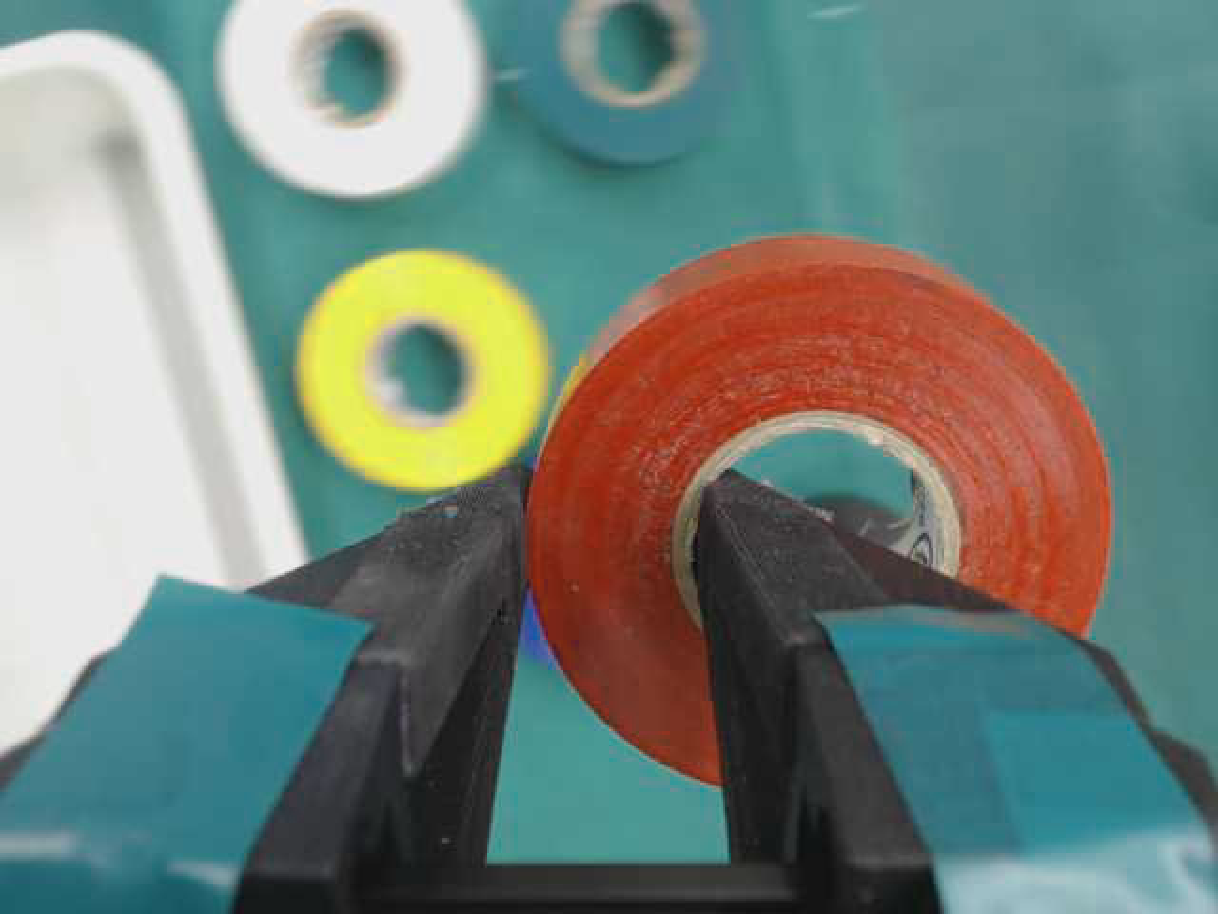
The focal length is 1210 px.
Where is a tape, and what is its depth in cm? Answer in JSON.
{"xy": [400, 446], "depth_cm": 39.0}
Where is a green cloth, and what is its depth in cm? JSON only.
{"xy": [1030, 141], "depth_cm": 39.1}
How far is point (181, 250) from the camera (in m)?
0.375
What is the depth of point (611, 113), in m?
0.375
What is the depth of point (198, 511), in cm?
42.3
